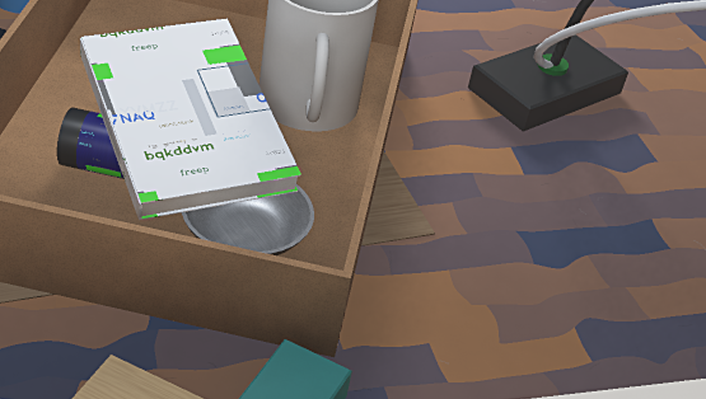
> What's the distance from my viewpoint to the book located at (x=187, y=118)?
approximately 84.9 centimetres
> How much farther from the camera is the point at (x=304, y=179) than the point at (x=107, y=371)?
approximately 21.7 centimetres
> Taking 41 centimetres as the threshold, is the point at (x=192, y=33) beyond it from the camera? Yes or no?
yes
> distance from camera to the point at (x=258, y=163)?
approximately 83.2 centimetres
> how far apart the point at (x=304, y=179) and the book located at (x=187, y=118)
approximately 11.4 centimetres
